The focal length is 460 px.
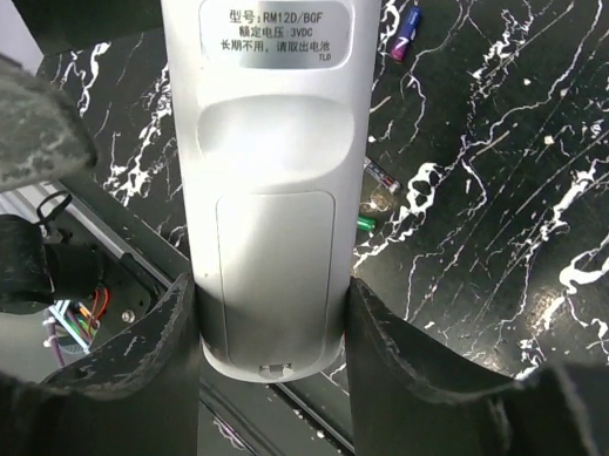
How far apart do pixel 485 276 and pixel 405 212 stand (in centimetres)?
7.9

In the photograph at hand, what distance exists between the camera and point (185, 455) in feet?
0.257

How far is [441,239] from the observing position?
372 mm

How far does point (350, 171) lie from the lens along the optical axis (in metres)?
0.105

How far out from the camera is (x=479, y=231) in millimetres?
360

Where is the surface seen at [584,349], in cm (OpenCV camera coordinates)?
(19.6, 8.5, 32.4)

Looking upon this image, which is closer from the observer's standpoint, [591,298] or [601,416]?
[601,416]

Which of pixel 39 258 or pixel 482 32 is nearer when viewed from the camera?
pixel 482 32

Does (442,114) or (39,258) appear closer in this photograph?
(442,114)

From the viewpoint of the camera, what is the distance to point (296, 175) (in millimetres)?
101

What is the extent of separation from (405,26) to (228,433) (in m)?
0.401

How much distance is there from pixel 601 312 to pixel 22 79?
0.366 m

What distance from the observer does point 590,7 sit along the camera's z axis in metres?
0.341

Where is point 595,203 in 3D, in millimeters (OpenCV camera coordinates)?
(206, -17, 329)

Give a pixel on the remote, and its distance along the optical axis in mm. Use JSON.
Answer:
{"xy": [273, 121], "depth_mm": 95}

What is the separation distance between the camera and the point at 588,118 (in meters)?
0.336

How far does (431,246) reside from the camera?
0.375 m

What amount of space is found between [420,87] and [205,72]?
0.333m
